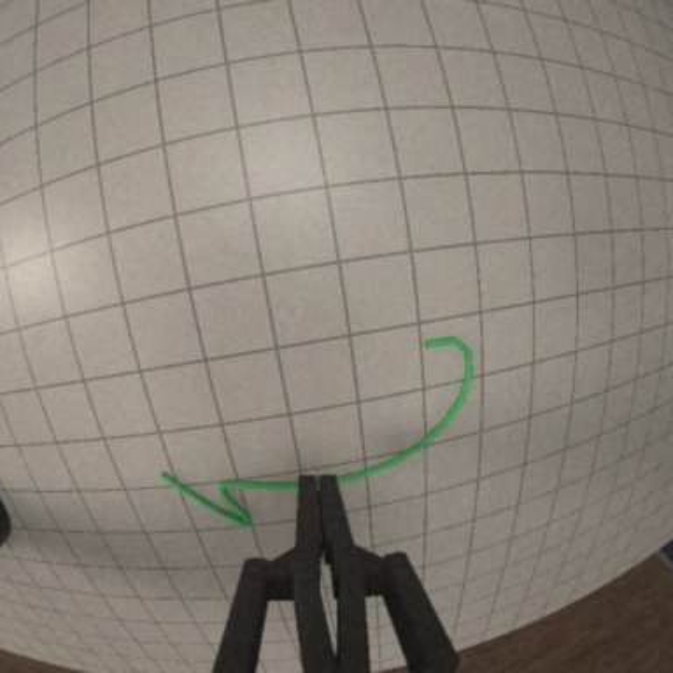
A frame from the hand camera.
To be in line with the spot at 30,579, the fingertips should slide 24.4 cm left.
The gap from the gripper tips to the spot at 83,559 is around 21.1 cm.
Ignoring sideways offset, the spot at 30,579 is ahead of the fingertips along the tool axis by 3.9 cm.
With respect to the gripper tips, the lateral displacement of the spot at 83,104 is 12.0 cm left.
